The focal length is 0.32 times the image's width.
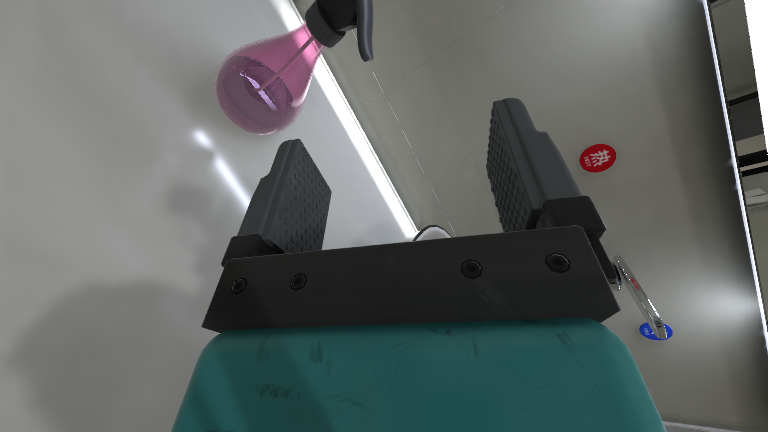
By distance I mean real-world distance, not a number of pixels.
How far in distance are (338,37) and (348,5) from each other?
0.096 feet

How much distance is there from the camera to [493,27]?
0.373m

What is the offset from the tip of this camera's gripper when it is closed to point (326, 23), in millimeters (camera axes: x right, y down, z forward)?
(-58, -144, 116)

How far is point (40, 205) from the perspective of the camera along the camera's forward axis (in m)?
0.199

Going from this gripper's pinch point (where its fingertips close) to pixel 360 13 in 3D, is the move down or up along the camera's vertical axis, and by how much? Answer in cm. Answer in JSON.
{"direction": "up", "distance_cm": 14.4}

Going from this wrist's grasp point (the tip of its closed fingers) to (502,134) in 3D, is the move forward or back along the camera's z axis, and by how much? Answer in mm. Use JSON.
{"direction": "back", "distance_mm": 32}

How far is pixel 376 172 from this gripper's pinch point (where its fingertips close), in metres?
0.416

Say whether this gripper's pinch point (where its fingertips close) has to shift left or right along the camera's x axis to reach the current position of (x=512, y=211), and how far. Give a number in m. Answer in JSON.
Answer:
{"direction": "right", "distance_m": 0.038}

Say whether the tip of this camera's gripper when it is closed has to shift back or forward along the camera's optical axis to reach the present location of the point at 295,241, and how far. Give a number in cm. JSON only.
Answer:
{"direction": "back", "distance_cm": 2.2}

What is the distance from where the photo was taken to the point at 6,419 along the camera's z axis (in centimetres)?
16.6

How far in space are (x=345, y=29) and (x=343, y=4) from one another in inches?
0.81

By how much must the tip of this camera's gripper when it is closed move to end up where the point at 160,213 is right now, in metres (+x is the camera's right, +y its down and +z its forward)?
(-0.214, 0.027, 0.125)

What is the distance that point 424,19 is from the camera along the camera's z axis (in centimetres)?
40.3

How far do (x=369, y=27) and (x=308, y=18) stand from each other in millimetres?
57

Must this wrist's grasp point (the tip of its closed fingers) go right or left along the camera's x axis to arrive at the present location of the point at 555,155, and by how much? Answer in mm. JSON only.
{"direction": "right", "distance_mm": 45}

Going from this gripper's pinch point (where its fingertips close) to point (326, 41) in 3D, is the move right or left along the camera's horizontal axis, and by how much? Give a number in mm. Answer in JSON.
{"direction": "left", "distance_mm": 61}

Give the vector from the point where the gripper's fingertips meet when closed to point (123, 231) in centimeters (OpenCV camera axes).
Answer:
(-22.7, 4.2, 10.2)

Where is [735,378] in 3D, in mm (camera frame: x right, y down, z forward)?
(586, 271, 453)

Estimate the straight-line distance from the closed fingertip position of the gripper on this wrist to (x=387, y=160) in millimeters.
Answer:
424

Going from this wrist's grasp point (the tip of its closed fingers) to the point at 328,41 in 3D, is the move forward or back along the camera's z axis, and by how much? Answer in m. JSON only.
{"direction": "forward", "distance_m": 0.131}
